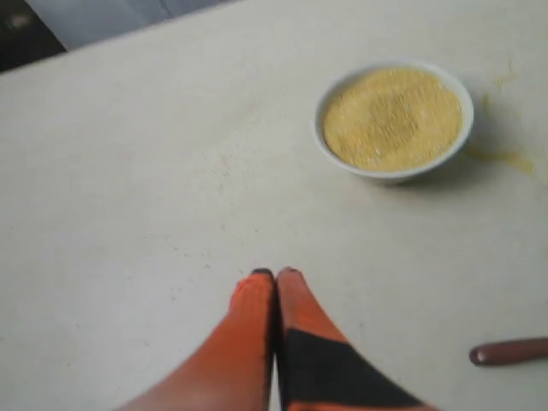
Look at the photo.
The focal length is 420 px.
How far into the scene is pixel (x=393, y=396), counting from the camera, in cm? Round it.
6 centimetres.
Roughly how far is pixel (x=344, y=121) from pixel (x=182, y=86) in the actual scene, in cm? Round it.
Just about 23 centimetres.
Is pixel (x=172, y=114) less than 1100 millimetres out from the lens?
yes
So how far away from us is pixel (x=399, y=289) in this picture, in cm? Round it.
It's 33 centimetres away.
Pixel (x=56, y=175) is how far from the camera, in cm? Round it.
Depth: 48 centimetres.
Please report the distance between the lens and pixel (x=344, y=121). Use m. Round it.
0.36 metres from the camera.
